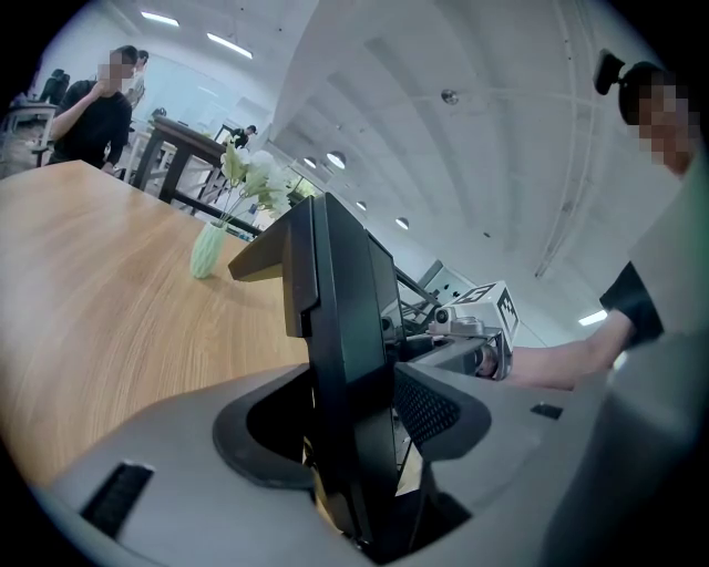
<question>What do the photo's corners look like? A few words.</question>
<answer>Dark, from the fisheye lens.</answer>
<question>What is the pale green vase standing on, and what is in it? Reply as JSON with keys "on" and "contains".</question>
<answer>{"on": "wooden table", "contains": "white flowers"}</answer>
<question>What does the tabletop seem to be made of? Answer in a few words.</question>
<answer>Wood, or a wood-look laminate.</answer>
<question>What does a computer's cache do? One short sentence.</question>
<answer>It keeps often-used data close at hand so it can be fetched faster.</answer>
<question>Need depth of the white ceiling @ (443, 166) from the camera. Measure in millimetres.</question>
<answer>Close to 3033 mm.</answer>
